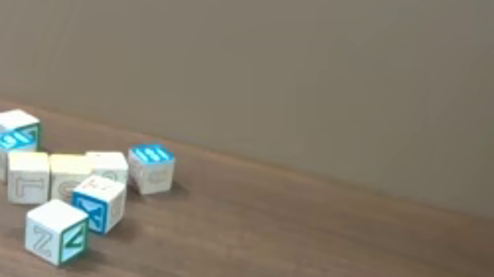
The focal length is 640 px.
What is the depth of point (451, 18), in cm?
56.0
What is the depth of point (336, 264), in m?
0.499
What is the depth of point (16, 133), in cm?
53.3
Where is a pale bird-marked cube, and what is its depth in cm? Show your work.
Location: (56, 228)
Edges: (57, 200), (57, 264)
Size in the image = 264 - 200 = 64 px
Real size ≈ 4.3 cm
Distance from the camera = focal length · real size / size in the image = 640 · 4.3 / 64 = 43.0 cm
